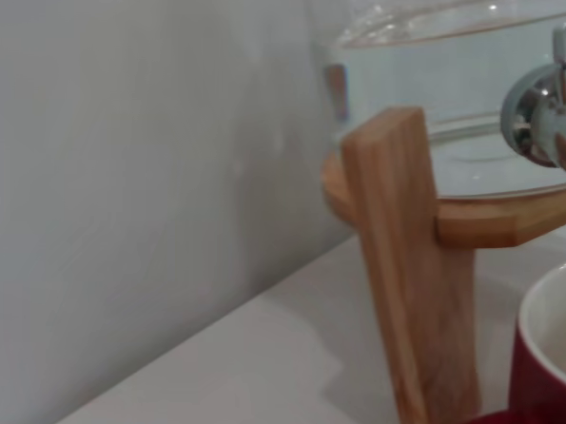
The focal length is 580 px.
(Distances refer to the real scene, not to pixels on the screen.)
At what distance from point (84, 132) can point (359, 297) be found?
0.188m

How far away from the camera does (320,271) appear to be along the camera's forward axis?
1.314 ft

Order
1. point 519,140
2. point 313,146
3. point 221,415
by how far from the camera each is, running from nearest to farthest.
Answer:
point 519,140, point 221,415, point 313,146

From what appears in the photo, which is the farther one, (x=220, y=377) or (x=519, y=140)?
(x=220, y=377)

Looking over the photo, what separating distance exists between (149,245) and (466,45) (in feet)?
0.726

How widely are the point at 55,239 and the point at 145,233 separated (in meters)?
0.052

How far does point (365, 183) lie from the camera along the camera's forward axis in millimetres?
187

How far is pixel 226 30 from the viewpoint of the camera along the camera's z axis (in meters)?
0.358

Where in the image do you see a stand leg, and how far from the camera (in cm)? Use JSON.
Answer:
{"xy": [410, 272], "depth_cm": 20.4}

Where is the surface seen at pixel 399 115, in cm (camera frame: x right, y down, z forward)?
(3.9, -3.3, 19.6)

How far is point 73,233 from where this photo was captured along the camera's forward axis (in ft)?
1.053

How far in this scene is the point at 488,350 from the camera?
11.56 inches

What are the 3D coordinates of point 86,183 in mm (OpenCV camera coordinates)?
(-108, -16, 320)

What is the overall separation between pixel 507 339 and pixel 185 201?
200 millimetres

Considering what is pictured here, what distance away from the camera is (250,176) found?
15.45 inches

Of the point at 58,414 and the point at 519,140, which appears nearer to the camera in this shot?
the point at 519,140

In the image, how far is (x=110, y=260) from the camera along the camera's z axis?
338 millimetres

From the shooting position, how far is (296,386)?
302mm
